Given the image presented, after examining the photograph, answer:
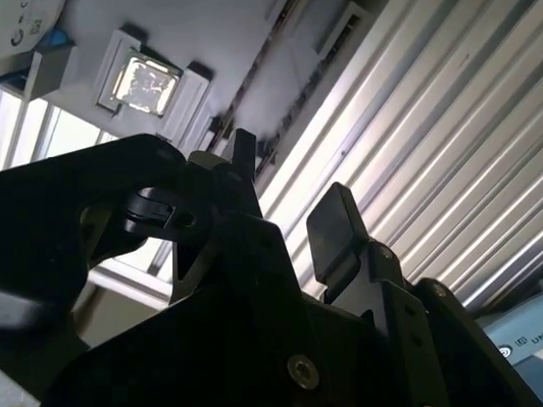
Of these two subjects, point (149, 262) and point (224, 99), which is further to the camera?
point (149, 262)

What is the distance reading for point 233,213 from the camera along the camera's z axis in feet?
0.319

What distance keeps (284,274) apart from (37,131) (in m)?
0.285

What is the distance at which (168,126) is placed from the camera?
0.902 feet

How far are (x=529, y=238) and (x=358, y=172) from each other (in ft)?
0.520

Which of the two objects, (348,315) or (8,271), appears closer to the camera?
(8,271)

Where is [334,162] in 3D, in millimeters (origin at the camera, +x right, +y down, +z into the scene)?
(47, -31, 302)

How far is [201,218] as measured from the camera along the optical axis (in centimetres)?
10.5

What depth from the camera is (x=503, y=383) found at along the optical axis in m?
0.085

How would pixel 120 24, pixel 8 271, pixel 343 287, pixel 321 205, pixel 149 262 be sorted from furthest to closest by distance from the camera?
pixel 149 262 → pixel 120 24 → pixel 321 205 → pixel 343 287 → pixel 8 271

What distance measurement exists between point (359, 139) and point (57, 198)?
0.242 metres

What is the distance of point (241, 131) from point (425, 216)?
0.750ft

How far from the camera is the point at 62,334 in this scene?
2.62 inches

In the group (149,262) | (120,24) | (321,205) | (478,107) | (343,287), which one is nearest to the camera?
(343,287)

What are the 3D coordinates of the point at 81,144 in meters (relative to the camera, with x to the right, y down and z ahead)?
(-0.142, -0.044, 0.299)

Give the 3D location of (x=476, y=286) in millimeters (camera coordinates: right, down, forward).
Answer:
(182, 73, 358)

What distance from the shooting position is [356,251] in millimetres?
124

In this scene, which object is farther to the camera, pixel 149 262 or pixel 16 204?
pixel 149 262

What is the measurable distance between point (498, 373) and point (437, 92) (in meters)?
0.227

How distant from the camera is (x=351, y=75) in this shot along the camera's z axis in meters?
0.269

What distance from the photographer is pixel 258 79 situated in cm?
26.5

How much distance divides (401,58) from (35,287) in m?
0.258

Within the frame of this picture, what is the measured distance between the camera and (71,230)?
7.5cm
